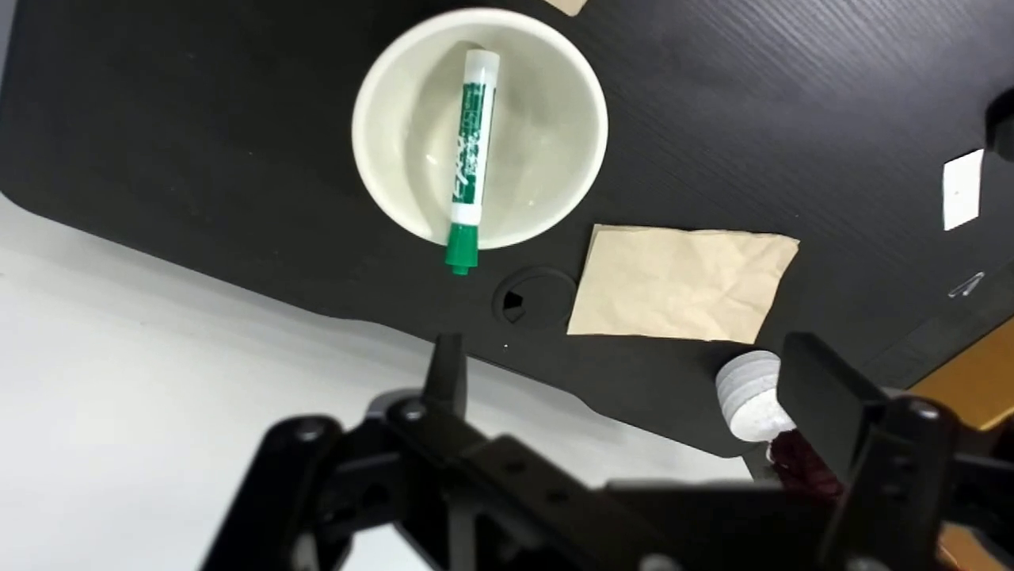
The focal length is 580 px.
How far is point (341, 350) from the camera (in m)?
0.53
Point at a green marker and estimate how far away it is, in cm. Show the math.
Pixel: (480, 60)
Edges: (459, 275), (483, 50)
Span in pixels = √((483 − 459)² + (275 − 50)²) = 226 px
Real span ≈ 12.3 cm
Depth = focal length × real span ÷ span in pixels = 580 × 12.3 ÷ 226 = 31.6 cm
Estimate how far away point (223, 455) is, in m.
0.53
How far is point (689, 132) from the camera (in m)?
0.38
